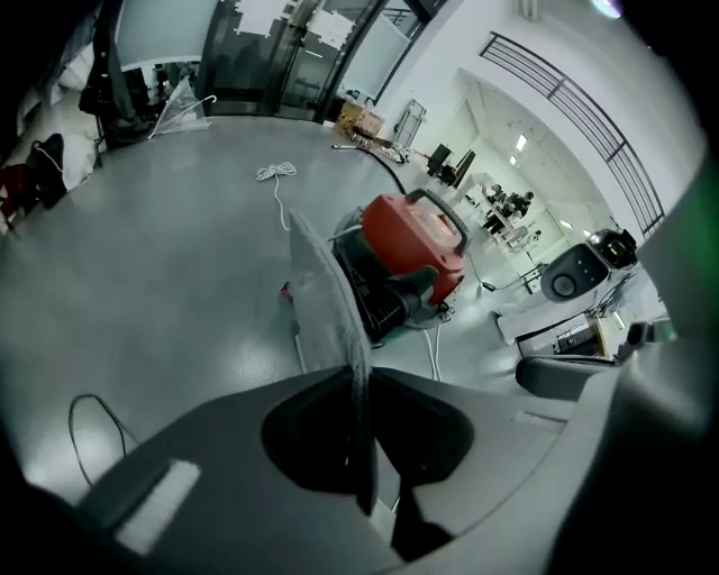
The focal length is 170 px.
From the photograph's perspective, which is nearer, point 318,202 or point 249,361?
point 249,361

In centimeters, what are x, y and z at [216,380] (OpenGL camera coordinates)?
(-36.6, -24.3, -32.6)

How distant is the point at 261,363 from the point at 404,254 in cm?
45.3

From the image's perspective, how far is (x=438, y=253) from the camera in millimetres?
216

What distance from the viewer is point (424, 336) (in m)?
0.715

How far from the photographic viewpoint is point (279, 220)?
2.220 feet

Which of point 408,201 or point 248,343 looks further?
point 248,343

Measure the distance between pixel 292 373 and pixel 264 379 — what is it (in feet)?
0.256

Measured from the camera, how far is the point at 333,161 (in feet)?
4.179

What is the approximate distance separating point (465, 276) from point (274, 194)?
1430 mm

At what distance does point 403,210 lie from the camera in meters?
0.237

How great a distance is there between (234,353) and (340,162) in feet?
5.322

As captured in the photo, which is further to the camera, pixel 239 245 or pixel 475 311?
pixel 475 311

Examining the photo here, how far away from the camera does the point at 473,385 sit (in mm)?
716

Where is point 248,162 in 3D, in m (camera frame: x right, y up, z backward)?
(-0.679, 0.764, -0.800)

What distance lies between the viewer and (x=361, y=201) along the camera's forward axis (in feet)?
3.540

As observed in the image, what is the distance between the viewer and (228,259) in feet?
1.623

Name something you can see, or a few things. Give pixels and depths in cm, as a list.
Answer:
- red vacuum cleaner (410,253): 21.9 cm
